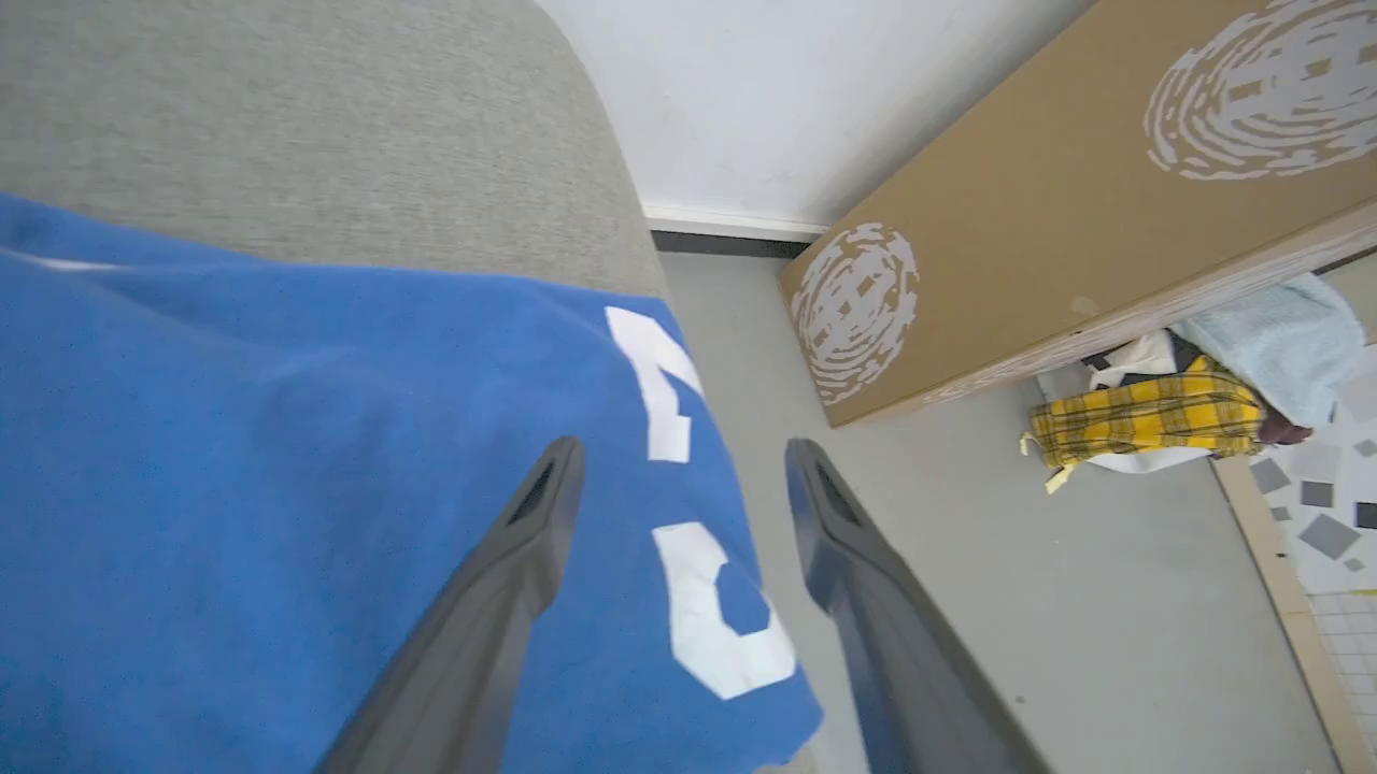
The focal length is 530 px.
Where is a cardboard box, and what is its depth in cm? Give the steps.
Position in the image: (1077, 204)
Opposite edges: (1037, 53), (1145, 315)
Size in the image = √((1145 − 1037)² + (315 − 53)²) = 283 px
Actual size ≈ 24.0 cm
Depth = focal length × actual size / size in the image = 530 × 24.0 / 283 = 44.9 cm
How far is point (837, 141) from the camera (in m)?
0.583
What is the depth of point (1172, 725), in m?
0.811
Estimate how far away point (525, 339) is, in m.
0.168
